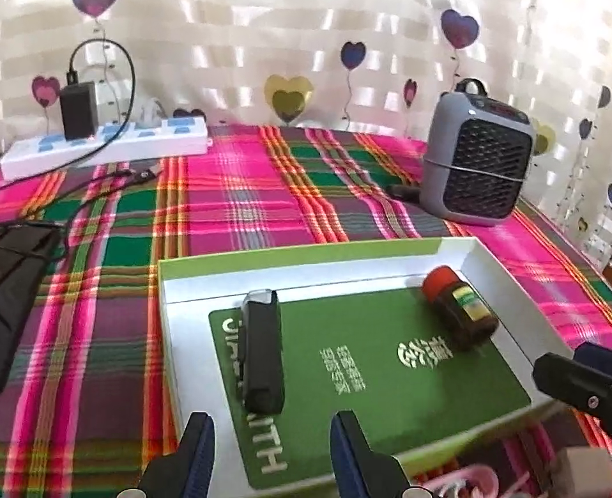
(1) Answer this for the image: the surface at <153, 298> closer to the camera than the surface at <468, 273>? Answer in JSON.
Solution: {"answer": true}
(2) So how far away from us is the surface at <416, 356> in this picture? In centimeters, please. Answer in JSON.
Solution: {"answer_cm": 23}
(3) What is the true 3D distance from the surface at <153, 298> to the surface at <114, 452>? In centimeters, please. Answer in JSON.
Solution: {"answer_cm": 11}
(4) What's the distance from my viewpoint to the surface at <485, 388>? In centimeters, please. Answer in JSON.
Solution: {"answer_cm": 22}
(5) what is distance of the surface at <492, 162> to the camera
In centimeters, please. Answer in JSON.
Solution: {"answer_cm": 35}
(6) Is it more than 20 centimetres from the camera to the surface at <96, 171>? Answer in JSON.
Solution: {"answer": true}
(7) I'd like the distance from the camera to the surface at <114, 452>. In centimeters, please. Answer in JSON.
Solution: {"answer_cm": 15}
